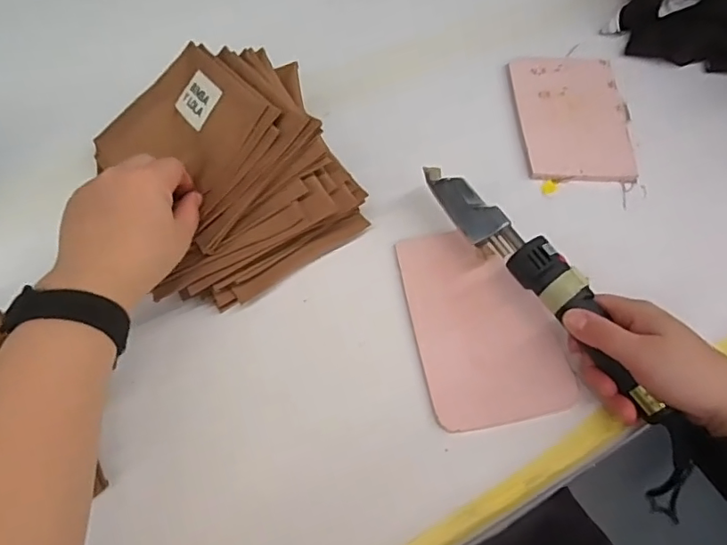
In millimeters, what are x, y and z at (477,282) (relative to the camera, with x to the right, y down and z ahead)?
(96, 9, 453)

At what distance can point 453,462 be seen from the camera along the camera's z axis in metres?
0.403

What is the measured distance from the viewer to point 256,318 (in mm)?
479

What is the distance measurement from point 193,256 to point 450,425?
241 millimetres

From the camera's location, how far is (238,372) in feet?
1.537

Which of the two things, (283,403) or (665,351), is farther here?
(283,403)

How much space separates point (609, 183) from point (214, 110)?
0.383 m

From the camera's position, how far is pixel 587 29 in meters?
0.656

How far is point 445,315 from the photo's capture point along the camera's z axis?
446 millimetres

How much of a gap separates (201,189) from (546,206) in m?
0.322

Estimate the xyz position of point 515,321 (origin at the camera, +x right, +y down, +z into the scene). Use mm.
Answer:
(125, 41, 443)

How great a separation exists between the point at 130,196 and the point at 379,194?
0.258 metres

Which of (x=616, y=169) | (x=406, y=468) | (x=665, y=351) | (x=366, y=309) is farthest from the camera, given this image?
(x=616, y=169)

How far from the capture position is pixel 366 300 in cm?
47.2

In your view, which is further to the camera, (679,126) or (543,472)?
(679,126)

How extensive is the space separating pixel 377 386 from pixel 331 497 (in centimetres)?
9.4

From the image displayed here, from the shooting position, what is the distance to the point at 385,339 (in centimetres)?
45.5

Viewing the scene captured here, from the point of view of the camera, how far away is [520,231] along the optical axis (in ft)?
1.715

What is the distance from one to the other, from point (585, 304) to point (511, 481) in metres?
0.145

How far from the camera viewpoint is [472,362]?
1.428ft

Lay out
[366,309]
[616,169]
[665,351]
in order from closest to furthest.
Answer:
[665,351]
[366,309]
[616,169]

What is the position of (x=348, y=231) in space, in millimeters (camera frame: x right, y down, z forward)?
(-13, -37, 490)

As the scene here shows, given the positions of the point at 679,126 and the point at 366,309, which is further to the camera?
the point at 679,126
